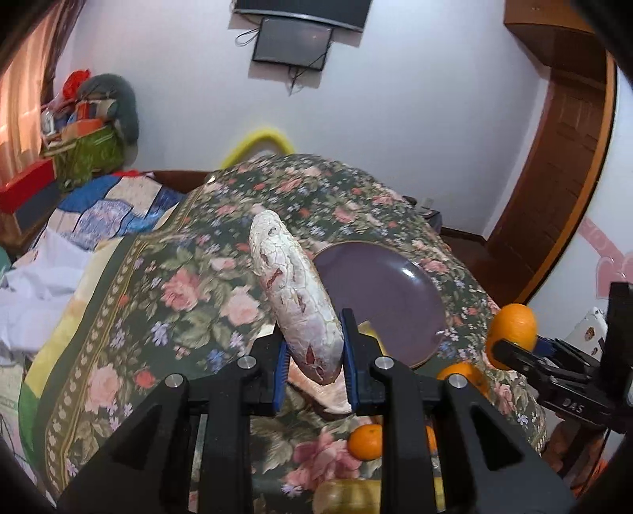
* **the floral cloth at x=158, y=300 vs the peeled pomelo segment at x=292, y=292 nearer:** The peeled pomelo segment
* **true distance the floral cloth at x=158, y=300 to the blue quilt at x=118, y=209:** 66 centimeters
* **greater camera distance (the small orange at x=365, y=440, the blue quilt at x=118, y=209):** The blue quilt
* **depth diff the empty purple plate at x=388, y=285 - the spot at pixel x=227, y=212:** -13 centimeters
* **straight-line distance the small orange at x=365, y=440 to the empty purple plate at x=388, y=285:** 21 centimeters
